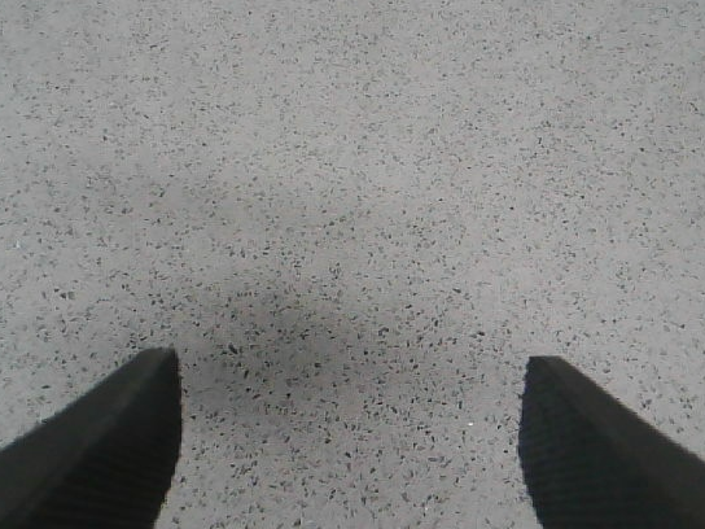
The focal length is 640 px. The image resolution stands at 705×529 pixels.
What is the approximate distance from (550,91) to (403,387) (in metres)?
0.205

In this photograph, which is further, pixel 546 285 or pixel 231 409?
pixel 546 285

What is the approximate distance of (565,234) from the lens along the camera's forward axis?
338 millimetres

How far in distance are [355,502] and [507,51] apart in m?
0.278

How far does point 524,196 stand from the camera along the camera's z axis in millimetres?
347

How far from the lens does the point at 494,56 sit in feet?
1.283

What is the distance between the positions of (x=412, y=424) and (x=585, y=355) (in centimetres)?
9.1

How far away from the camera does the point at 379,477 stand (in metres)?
0.278

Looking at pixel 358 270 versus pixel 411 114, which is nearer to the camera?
pixel 358 270

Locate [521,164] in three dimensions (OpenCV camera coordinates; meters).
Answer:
(0.095, -0.056, 0.357)

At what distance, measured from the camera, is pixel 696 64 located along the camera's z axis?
398 mm

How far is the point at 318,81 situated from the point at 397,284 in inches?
5.42

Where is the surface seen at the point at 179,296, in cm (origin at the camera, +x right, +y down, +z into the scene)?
(-8.4, 1.5, 31.0)

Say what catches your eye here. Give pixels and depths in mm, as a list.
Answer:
- speckled grey table [371,143]: 357 mm

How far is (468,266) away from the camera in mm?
326

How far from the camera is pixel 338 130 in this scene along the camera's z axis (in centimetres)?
35.9

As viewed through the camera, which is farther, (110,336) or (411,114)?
(411,114)

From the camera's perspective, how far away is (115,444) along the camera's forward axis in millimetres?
89
